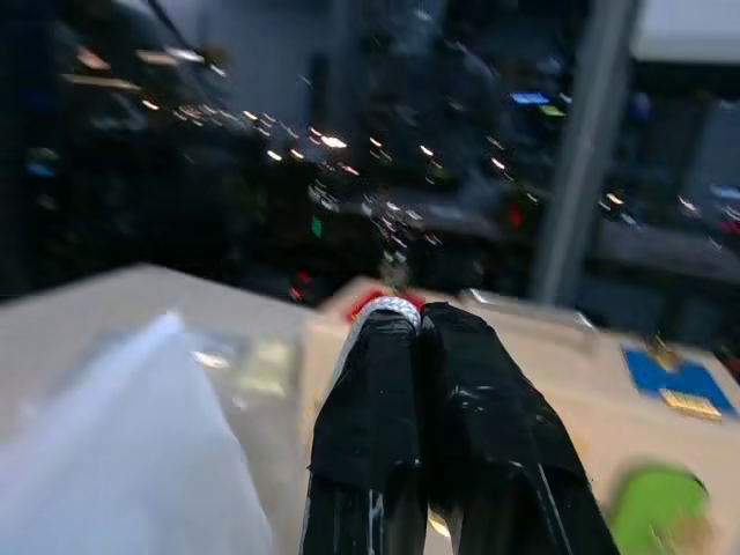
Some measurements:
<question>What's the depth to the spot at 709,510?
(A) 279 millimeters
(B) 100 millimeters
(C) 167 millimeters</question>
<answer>(A)</answer>
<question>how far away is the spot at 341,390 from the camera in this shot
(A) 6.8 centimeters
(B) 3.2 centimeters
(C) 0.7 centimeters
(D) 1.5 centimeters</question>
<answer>(A)</answer>
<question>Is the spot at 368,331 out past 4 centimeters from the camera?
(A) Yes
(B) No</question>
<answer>(A)</answer>
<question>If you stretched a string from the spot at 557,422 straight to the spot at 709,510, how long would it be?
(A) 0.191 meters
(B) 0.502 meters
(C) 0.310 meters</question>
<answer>(C)</answer>
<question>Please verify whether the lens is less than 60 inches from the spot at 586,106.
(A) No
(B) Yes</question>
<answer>(B)</answer>
